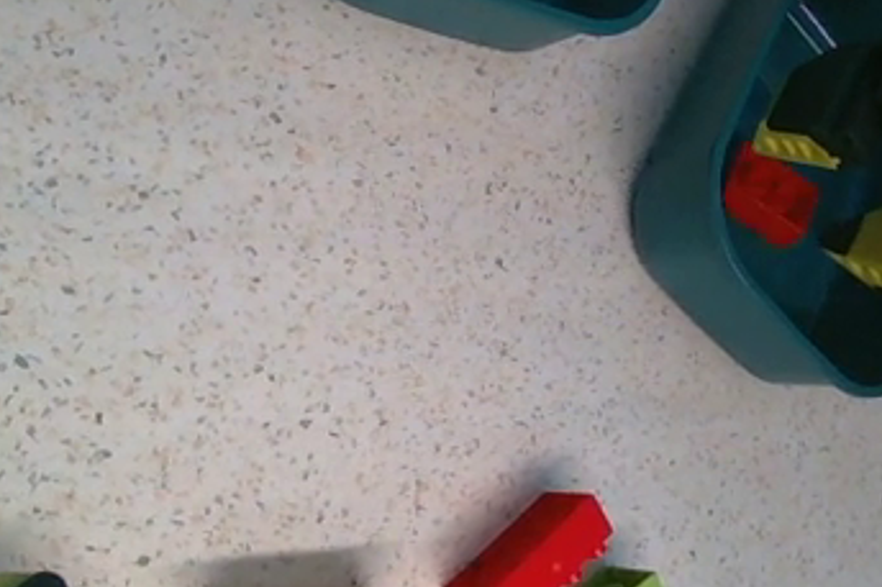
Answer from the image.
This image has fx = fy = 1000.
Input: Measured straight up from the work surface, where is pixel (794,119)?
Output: 8.3cm
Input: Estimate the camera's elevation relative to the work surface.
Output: 34.0cm
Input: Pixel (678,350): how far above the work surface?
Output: 0.0cm
